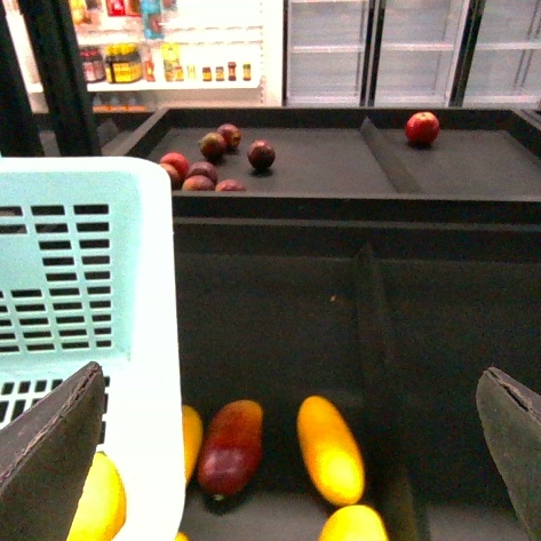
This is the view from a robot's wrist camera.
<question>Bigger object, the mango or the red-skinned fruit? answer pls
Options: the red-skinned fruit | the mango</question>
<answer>the mango</answer>
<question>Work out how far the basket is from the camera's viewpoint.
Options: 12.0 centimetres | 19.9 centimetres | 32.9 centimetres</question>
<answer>32.9 centimetres</answer>
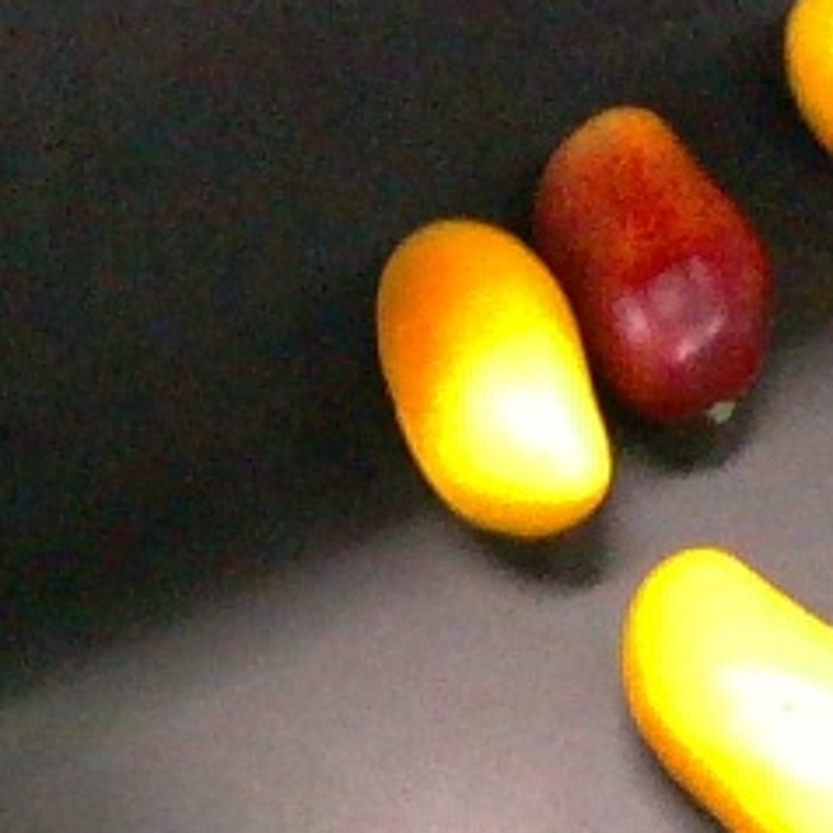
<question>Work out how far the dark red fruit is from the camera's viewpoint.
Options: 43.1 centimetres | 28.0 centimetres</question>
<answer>43.1 centimetres</answer>
